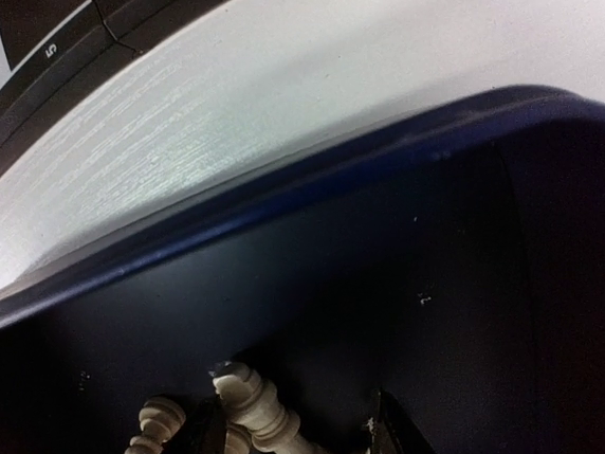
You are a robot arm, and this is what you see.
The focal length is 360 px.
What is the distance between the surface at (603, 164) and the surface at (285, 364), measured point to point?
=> 10.9 cm
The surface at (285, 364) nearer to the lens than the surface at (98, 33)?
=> nope
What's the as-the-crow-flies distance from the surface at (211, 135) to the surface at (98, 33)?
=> 3.9 cm
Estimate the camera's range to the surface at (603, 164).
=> 7.7 cm
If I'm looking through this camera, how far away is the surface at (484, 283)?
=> 8.9 cm
